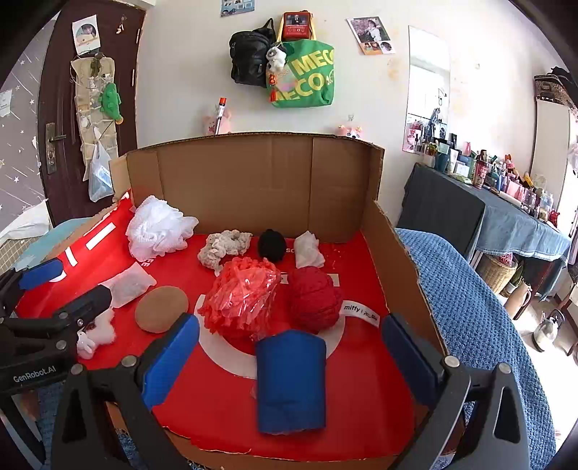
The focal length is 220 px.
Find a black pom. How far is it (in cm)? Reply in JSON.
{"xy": [271, 245], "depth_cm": 24.9}
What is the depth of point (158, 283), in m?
0.21
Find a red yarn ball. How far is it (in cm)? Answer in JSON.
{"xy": [316, 300], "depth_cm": 17.0}
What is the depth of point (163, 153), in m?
0.25
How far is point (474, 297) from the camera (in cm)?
20.4
